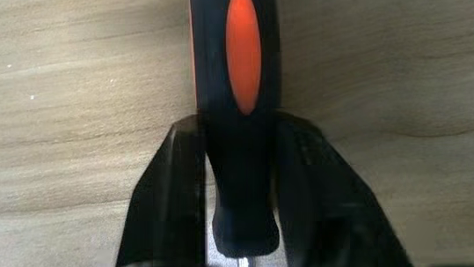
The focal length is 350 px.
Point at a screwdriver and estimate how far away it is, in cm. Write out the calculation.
Location: (235, 90)
Edges: (199, 116), (272, 110)
Size in the image = √((272 - 199)² + (116 - 110)²) = 73 px
Physical size ≈ 2.0 cm
Distance from the camera = focal length × physical size / size in the image = 350 × 2.0 / 73 = 9.6 cm
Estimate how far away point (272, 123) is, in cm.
9.4
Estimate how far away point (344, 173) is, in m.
0.072
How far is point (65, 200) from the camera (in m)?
0.129
